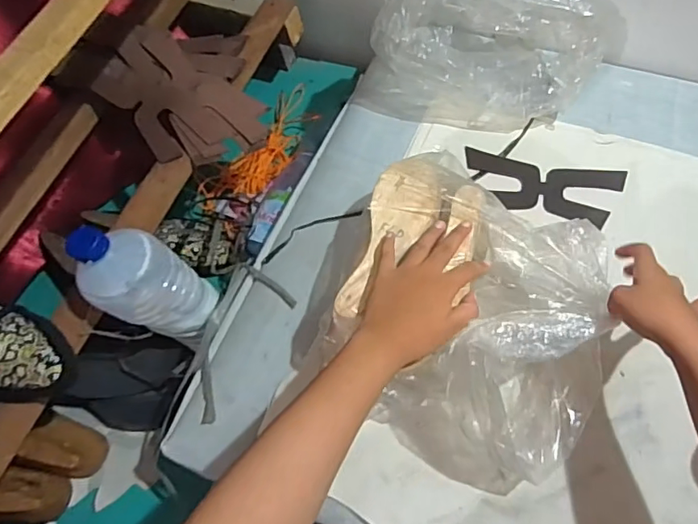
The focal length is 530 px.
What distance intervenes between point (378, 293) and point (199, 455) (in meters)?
0.27

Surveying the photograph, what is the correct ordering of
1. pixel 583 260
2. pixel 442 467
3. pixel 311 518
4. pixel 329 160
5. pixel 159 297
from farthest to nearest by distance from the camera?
pixel 329 160 > pixel 159 297 > pixel 442 467 > pixel 583 260 > pixel 311 518

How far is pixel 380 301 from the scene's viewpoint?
0.49 metres

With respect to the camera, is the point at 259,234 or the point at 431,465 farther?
the point at 259,234

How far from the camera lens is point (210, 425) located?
632mm

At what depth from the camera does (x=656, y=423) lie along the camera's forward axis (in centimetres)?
54.0

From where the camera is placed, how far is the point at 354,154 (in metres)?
0.75

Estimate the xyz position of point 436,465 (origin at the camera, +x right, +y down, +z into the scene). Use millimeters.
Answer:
(97, 208, 577)

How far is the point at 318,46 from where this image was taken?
0.99 metres

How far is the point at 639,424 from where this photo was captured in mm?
546

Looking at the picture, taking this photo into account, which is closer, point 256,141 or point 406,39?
point 406,39

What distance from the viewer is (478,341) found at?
46.9 centimetres

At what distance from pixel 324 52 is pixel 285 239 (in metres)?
0.47

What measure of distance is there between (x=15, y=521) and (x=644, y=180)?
85.3 centimetres

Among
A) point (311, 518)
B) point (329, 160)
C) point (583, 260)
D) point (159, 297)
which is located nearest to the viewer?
point (311, 518)

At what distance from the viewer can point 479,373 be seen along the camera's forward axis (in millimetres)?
460

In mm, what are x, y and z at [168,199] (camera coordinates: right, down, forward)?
(-217, -84, 711)

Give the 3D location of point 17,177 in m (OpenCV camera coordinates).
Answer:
(-0.417, -0.118, 0.771)

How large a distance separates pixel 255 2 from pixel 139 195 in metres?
0.38

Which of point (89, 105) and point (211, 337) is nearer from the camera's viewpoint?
point (211, 337)

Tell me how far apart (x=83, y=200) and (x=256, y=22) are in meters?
0.40

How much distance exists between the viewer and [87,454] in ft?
2.58

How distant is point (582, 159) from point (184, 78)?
545 mm
